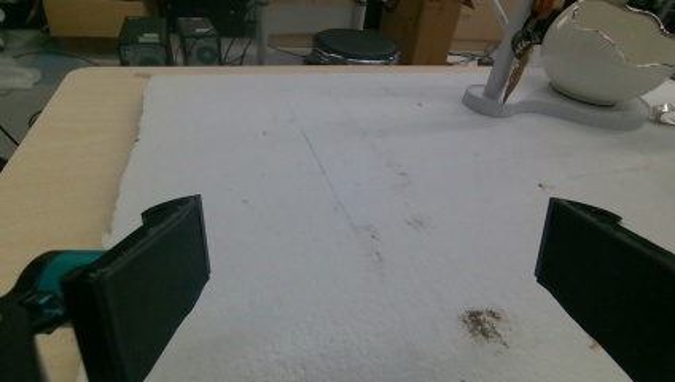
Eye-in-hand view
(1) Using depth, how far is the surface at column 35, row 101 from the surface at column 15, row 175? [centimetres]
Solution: Approx. 172.8 cm
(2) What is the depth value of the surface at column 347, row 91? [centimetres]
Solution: Approx. 38.9 cm
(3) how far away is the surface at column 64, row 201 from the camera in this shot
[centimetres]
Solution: Approx. 23.4 cm
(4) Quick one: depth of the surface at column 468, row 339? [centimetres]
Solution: Approx. 16.7 cm
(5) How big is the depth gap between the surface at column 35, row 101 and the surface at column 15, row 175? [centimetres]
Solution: Approx. 127.1 cm
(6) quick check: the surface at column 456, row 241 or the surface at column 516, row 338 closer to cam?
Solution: The surface at column 516, row 338
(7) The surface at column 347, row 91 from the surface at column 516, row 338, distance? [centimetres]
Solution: Approx. 29.6 cm
